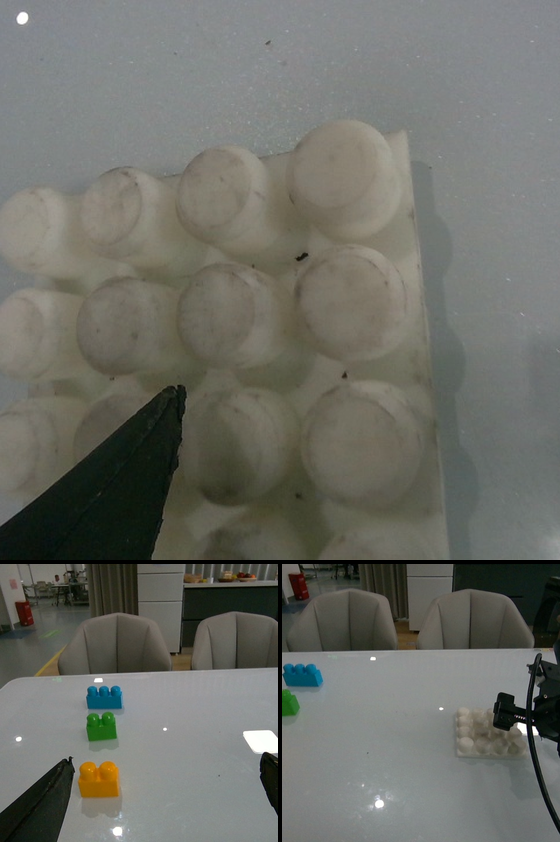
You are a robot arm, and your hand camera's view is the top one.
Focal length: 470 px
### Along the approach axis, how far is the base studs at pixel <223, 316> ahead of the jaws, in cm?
1.8

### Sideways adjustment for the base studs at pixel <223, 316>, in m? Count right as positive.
-0.030

